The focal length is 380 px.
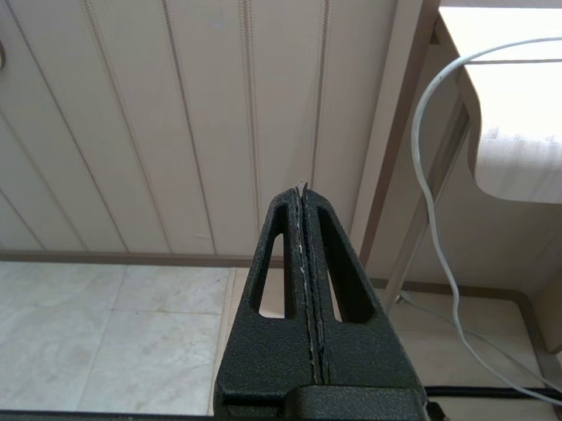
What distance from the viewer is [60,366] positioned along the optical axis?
0.790 meters

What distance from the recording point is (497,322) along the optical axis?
0.934 metres

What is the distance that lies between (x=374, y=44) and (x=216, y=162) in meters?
0.354

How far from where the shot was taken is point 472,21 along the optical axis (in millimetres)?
369

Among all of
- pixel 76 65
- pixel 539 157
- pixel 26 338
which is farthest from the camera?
pixel 26 338

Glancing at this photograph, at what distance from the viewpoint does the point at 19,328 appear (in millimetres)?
846

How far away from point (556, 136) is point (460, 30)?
14.6 cm

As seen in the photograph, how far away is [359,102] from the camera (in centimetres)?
65.5

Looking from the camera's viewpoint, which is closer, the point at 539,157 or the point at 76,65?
the point at 539,157

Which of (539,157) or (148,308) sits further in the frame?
(148,308)

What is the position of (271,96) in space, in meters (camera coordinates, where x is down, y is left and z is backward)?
(-0.194, 0.016, -0.650)

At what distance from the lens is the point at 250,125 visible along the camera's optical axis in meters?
0.690

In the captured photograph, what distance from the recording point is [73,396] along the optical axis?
75.2 cm

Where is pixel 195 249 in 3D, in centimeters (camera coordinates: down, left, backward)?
(9.8, 21.6, -94.4)

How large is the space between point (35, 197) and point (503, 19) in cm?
88.9

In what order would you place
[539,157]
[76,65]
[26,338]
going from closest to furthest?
[539,157], [76,65], [26,338]

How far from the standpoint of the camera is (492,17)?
37.3 cm

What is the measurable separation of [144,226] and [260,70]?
1.559 feet

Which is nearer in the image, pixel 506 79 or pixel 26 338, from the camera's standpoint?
pixel 506 79

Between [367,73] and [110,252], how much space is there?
0.741 m

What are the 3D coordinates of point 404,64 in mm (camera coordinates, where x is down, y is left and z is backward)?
(-174, -146, -457)

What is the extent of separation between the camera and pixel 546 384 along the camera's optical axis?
2.726 feet

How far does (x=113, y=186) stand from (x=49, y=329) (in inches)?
14.69
